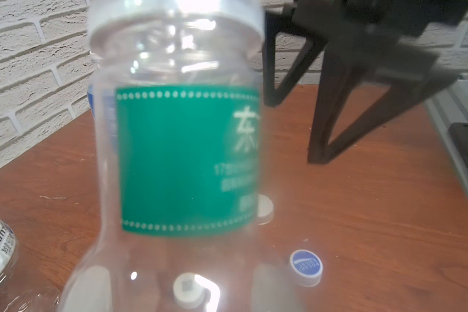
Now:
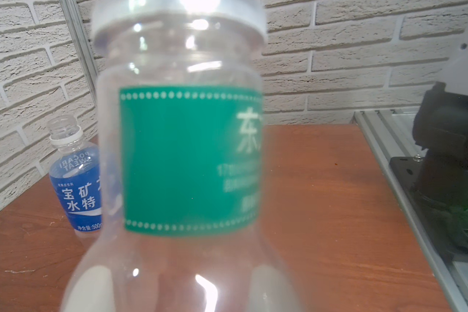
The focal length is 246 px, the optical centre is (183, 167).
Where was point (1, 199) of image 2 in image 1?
[35, 136]
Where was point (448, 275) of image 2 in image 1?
out of view
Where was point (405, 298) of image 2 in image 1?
[450, 260]
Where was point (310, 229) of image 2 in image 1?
[348, 186]
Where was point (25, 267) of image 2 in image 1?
[57, 194]
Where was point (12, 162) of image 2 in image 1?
[46, 100]
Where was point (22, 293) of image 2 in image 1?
[54, 215]
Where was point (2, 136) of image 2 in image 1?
[37, 73]
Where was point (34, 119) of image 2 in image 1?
[68, 60]
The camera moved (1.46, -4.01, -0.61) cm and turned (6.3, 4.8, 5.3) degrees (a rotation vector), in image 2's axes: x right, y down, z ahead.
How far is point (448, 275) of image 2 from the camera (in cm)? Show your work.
Same point in image 1: out of view, so can't triangulate
Depth by eye ≈ 26.3 cm
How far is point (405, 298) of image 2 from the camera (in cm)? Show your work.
Same point in image 1: (450, 260)
Lens distortion: small, but non-square pixels can throw off triangulation
Depth by eye ≈ 25.3 cm
